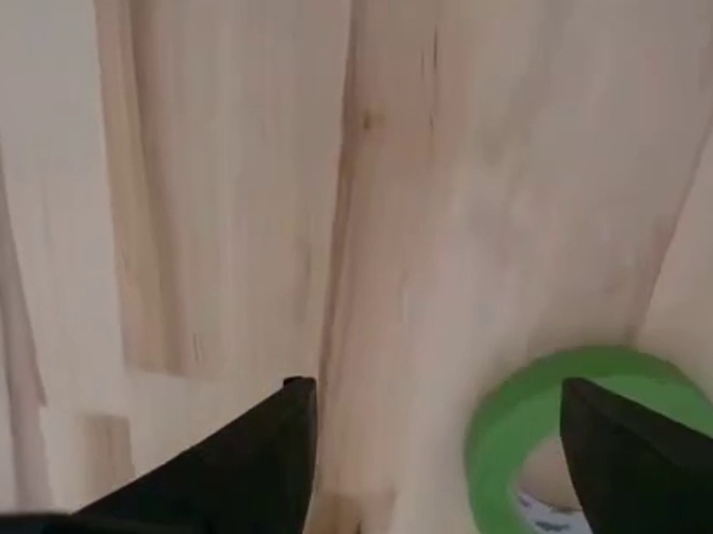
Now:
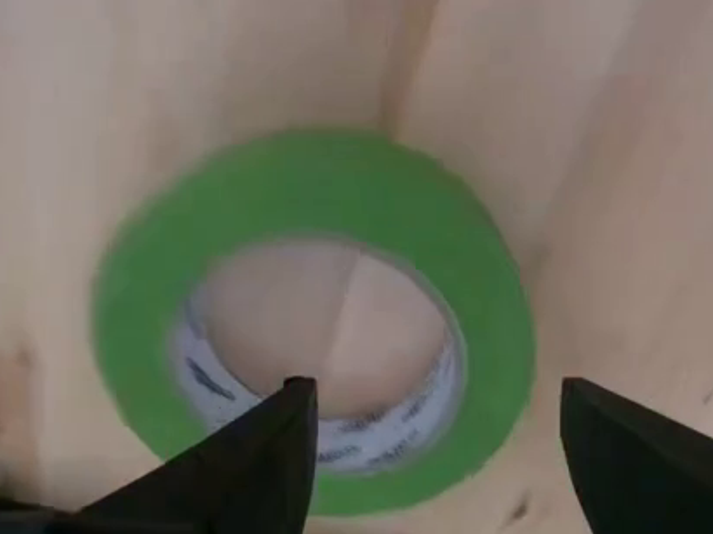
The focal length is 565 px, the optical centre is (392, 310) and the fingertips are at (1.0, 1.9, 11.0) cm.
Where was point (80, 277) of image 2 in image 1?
[433, 444]
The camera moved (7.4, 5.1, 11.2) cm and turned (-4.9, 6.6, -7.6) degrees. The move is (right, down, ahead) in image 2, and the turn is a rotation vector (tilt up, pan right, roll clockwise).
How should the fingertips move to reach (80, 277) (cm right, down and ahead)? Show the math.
Same point in image 1: (433, 444)
Lens distortion: small
Corrected for the turn = (433, 444) rotated by (4.9, -6.6, 7.6) degrees = (353, 394)
Shift in x = 353 - 80 = 273 px
Pixels from centre = 353 - 392 = -39 px
Depth = (focal length · move right - pixels from centre · move ahead) / shift = (565 · 7.4 - (-39) · 11.2) / 273 = (4181 - (-436.8)) / 273 = 4617.8 / 273 = 16.9 cm
Right of the camera = (x - centre x) · depth / focal length = (80 - 392) · 16.9 / 565 = -9.3 cm
Down from the camera = (y - centre y) · depth / focal length = (277 - 310) · 16.9 / 565 = -1.0 cm
Offset = (right, down, depth) - fingertips = (-9.3, -1.0, 16.9) - (1.0, 1.9, 11.0) = (-10.3, -2.9, 5.9) cm
Would the fingertips close on that exact spot? no
